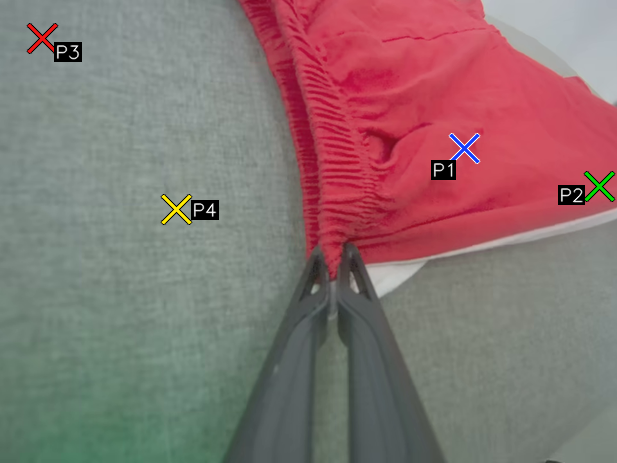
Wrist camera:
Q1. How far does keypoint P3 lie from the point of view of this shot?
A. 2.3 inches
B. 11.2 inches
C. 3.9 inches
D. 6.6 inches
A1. C

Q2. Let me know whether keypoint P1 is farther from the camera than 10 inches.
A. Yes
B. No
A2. B

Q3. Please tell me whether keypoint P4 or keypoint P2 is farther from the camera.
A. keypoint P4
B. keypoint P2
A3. B

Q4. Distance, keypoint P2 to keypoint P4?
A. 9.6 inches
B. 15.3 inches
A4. A

